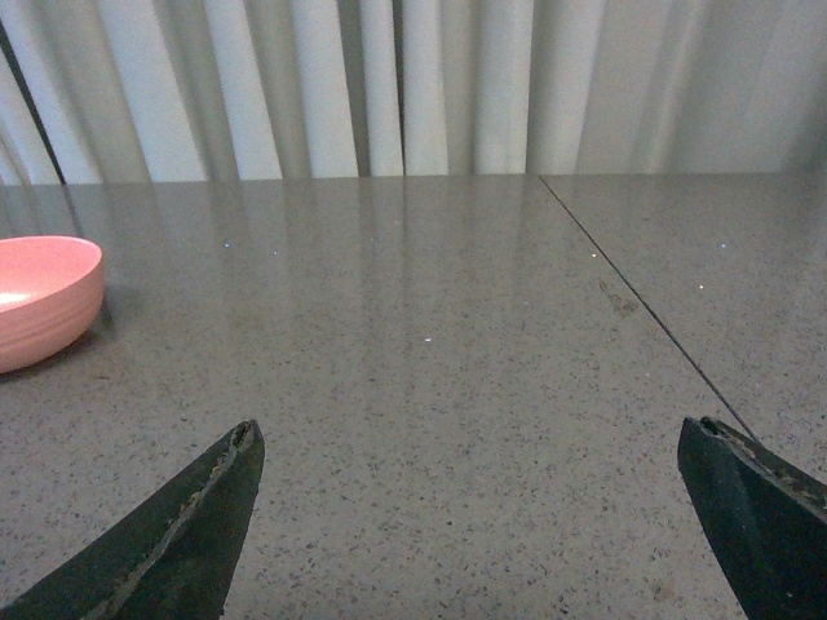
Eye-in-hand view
> Is the bowl seen at (39, 301) inside 39 cm of the manipulator's finger tips? Return JSON.
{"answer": true}
